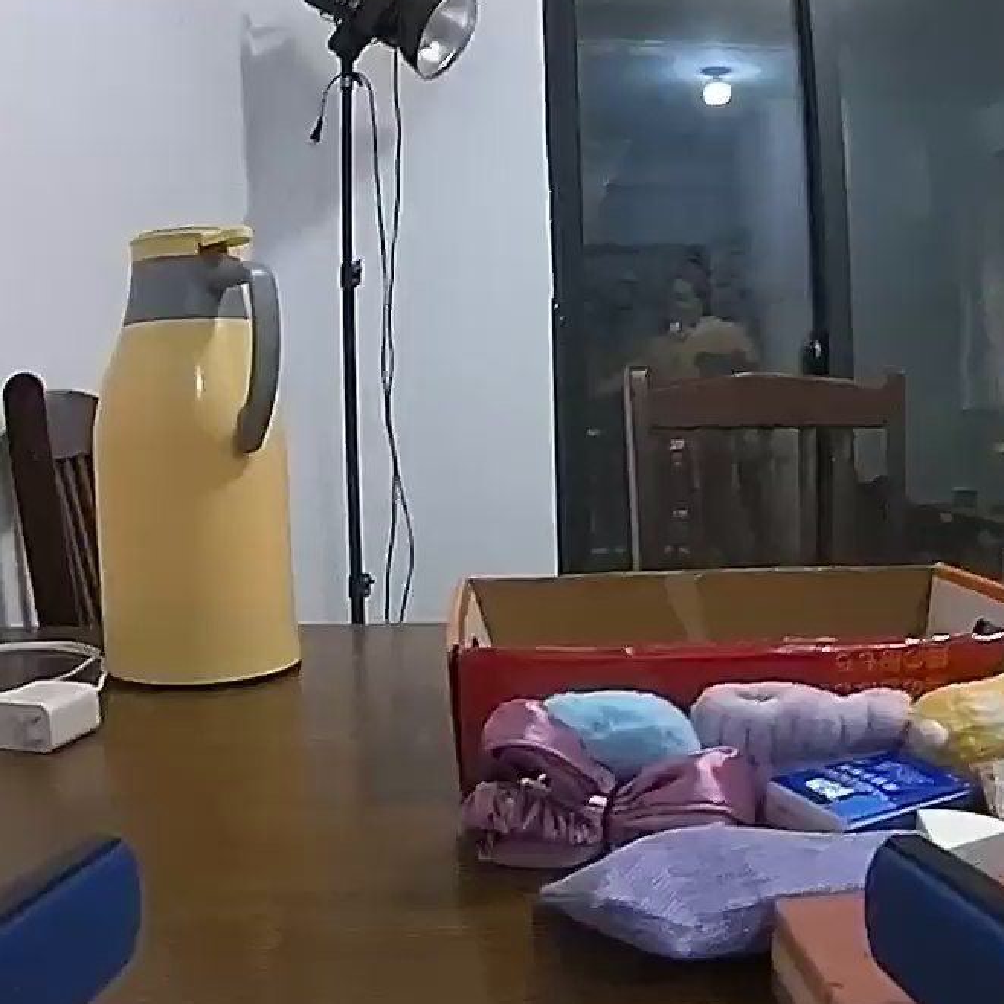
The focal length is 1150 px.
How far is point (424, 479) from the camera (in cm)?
224.1
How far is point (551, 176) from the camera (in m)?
2.190
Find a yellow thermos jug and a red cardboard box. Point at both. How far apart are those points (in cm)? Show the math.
Yellow thermos jug: pixel (193, 478), depth ≈ 72.6 cm
Red cardboard box: pixel (742, 669), depth ≈ 52.8 cm
Offset in the image plane ≈ 33.2 cm
Depth offset = 72.6 - 52.8 = 19.8 cm
Distance = √(offset in the image plane² + depth offset²) = √(33.2² + 19.8²) = 38.7 cm
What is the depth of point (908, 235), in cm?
231.7
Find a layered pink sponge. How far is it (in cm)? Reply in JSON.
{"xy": [841, 991], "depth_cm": 27.5}
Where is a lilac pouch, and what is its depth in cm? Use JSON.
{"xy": [679, 891], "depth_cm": 34.0}
